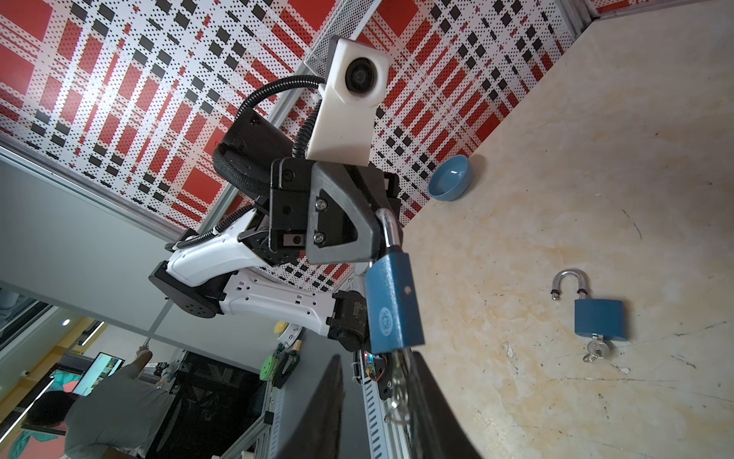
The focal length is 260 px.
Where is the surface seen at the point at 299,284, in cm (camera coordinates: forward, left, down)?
(84.9, 23.7, 18.5)

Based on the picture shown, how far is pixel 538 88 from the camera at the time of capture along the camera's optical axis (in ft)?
1.961

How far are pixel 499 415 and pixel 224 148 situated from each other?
0.427m

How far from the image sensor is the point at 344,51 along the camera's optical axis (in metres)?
0.155

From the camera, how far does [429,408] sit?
63mm

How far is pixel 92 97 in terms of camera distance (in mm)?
542

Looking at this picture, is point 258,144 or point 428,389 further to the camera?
point 258,144

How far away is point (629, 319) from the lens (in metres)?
0.283

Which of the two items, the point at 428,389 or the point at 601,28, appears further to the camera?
the point at 601,28

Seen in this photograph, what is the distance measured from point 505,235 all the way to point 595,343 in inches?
8.01

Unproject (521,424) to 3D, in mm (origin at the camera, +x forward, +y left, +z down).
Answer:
(309, -180, 226)

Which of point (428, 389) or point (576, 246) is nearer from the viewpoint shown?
point (428, 389)

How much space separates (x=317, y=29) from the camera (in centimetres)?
55.2

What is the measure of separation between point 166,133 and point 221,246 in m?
0.437

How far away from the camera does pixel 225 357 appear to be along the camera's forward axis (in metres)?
0.967

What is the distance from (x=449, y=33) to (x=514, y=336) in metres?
0.610

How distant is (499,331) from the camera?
38.4 cm
